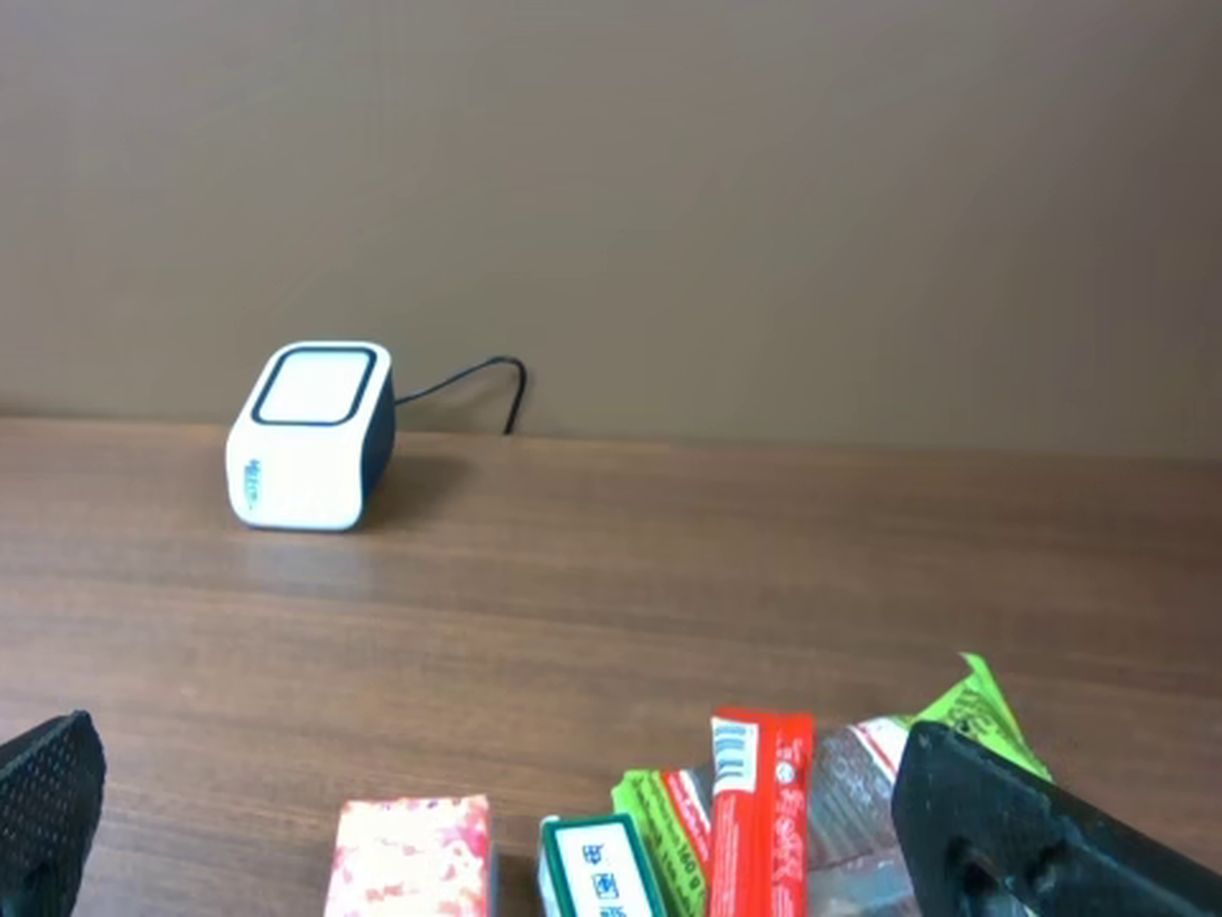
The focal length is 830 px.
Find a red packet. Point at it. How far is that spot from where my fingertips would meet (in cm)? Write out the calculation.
Where the fingertips would meet: pixel (496, 759), depth ~ 9.5 cm
Red packet: pixel (757, 739), depth ~ 27.4 cm
Ahead = object depth - fingertip depth = 27.4 - 9.5 = 17.9 cm
Right of the fingertips ~ 8.6 cm
Down from the fingertips ~ 6.0 cm
Total distance = sqrt(ahead**2 + right**2 + down**2) = sqrt(17.9**2 + 8.6**2 + 6.0**2) = 20.7 cm
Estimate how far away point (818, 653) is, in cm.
39.6
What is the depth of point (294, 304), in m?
0.641
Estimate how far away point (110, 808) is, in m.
0.328
